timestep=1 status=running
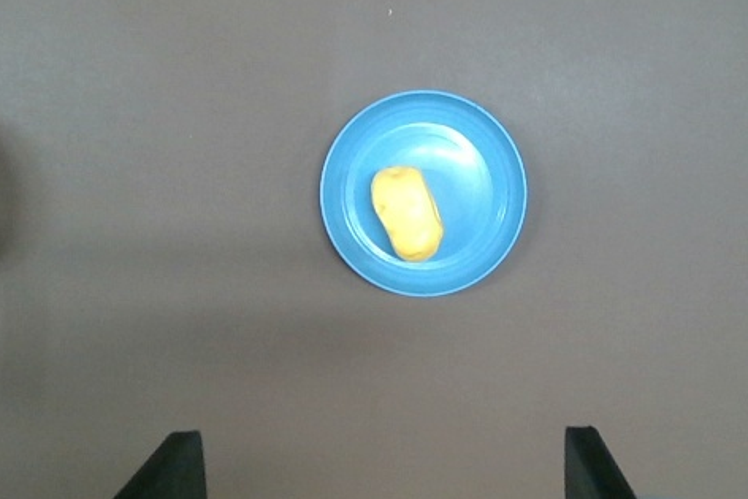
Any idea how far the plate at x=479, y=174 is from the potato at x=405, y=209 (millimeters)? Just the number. 85
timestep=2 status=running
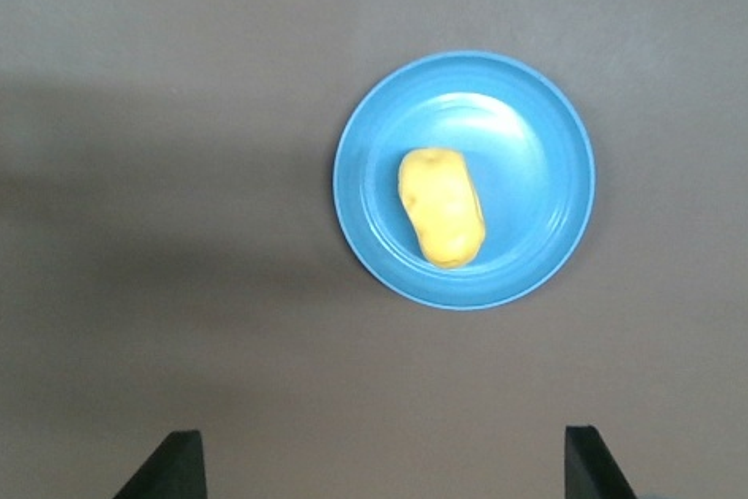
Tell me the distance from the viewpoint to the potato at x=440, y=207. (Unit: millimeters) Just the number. 436
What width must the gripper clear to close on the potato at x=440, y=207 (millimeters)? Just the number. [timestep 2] 50
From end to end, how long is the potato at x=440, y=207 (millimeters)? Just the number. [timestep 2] 89
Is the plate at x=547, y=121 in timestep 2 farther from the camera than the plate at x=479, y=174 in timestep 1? No
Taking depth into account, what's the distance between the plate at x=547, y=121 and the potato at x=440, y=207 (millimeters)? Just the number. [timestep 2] 103
